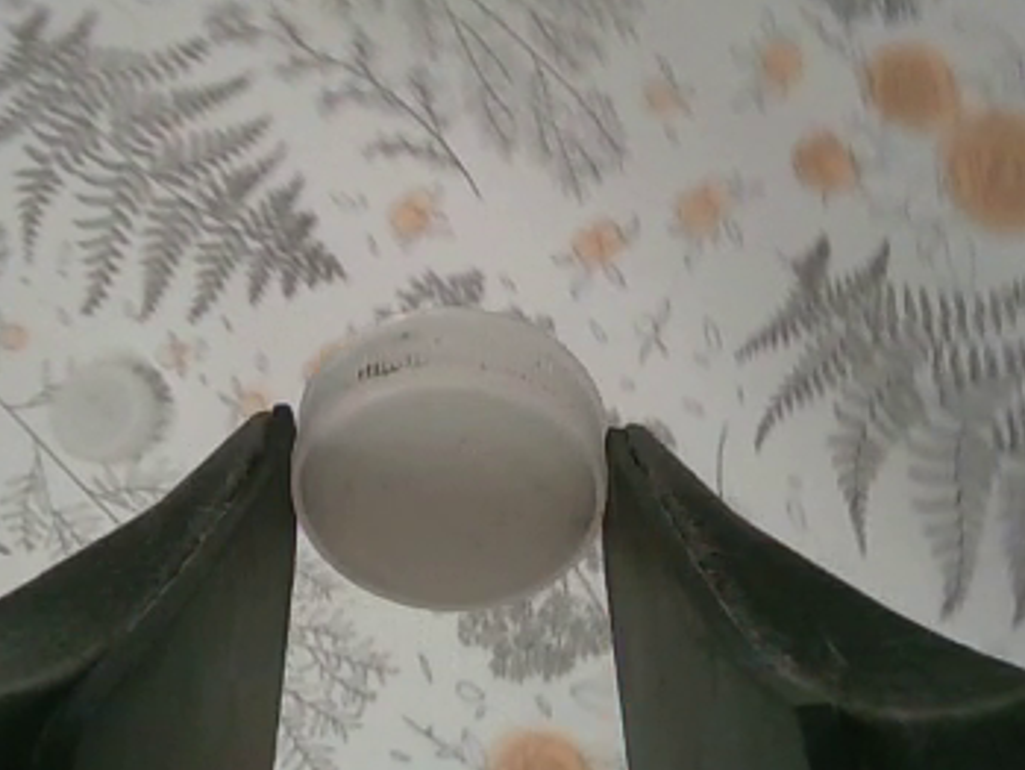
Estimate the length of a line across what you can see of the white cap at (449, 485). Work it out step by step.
True span ≈ 3.9 cm
Opposite edges: (449, 310), (449, 609)
Apparent span = 609 − 310 = 299 px
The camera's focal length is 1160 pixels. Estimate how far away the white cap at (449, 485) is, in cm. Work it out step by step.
Distance from the camera = focal length × true span / apparent span = 1160 × 3.9 / 299 = 15.1 cm
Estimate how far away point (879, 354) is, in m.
0.358
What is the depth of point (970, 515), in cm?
34.3
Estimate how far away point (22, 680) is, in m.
0.066
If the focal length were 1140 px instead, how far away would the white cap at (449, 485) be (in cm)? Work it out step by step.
Distance from the camera = focal length × true span / apparent span = 1140 × 3.9 / 299 = 14.9 cm
